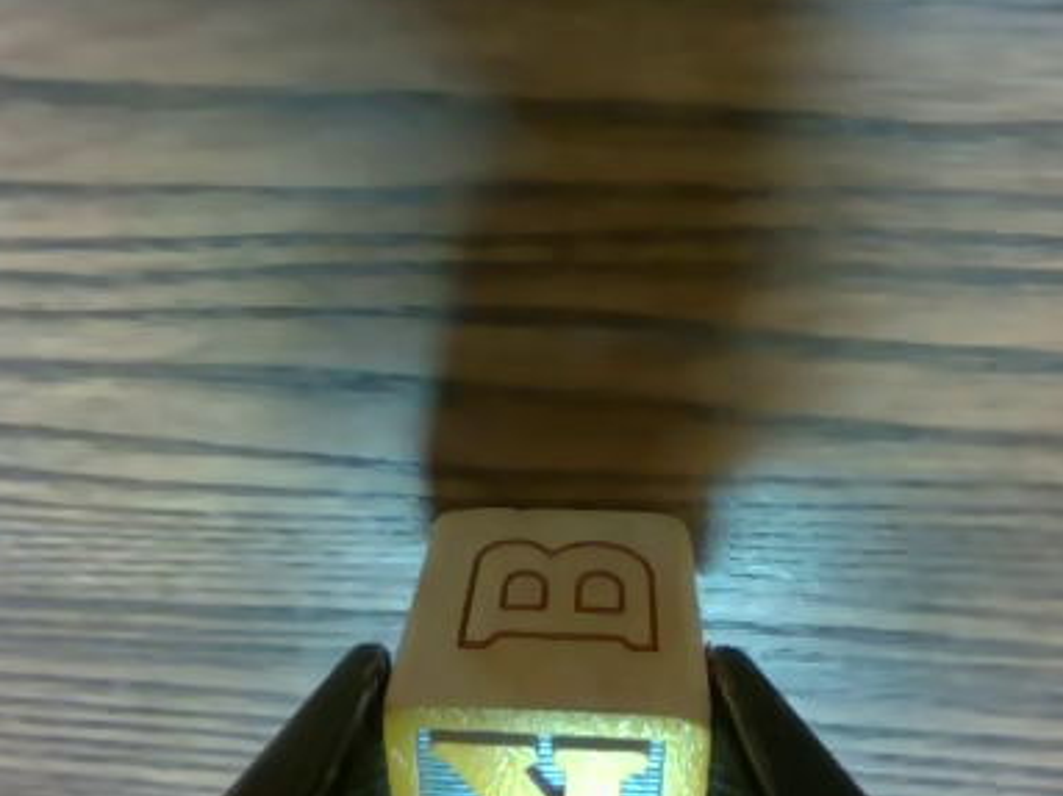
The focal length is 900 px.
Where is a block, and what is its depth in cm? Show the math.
Position in the image: (548, 708)
Opposite edges: (389, 691), (706, 691)
Size in pixels = 706 − 389 = 317 px
Physical size ≈ 3.0 cm
Distance = focal length × physical size ÷ size in pixels = 900 × 3.0 ÷ 317 = 8.5 cm
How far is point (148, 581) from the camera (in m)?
0.118
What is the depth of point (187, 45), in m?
0.088
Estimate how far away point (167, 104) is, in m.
0.091
